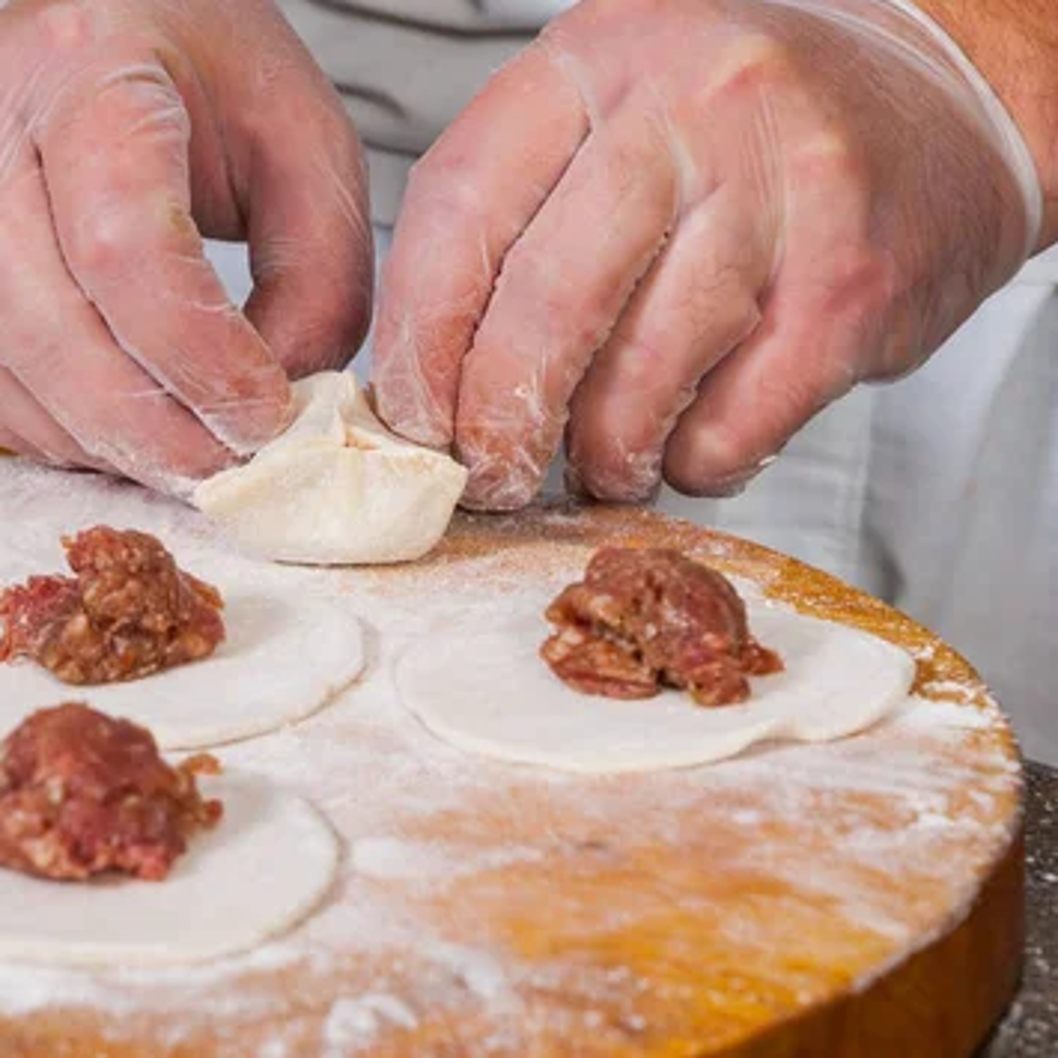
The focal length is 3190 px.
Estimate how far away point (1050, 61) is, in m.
0.749
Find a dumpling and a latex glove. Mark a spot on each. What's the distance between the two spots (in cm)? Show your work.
Dumpling: at (335, 487), depth ≈ 71.4 cm
Latex glove: at (692, 233), depth ≈ 71.0 cm
Gap across the image ≈ 9.7 cm
Depth gap = 71.4 - 71.0 = 0.4 cm
Straight-line distance = √(gap across the image² + depth gap²) = √(9.7² + 0.4²) = 9.7 cm
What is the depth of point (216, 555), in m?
0.739
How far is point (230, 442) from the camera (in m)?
0.736
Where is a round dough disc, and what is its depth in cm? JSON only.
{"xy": [90, 919], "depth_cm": 55.9}
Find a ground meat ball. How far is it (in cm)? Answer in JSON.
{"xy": [87, 800], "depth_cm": 57.0}
